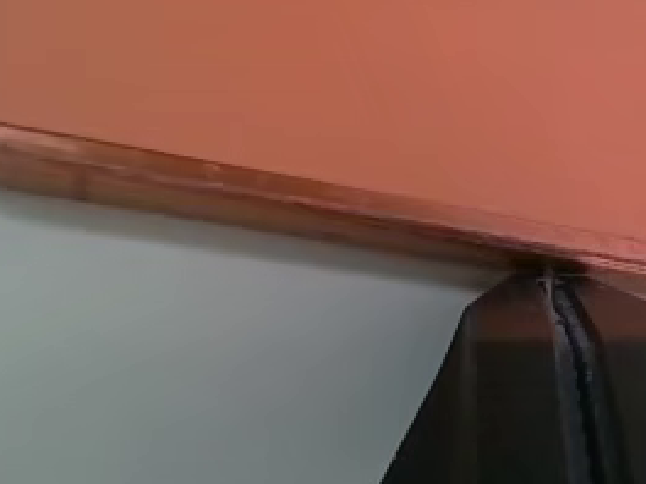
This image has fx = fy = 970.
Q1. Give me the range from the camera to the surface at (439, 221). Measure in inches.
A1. approximately 3.5 in

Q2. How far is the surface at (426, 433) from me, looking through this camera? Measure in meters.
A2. approximately 0.069 m

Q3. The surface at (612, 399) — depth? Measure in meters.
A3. approximately 0.067 m

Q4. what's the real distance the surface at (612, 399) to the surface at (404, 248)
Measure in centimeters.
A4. approximately 3.3 cm

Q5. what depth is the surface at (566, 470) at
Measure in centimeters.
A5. approximately 6.2 cm

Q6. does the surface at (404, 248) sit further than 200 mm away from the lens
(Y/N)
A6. N

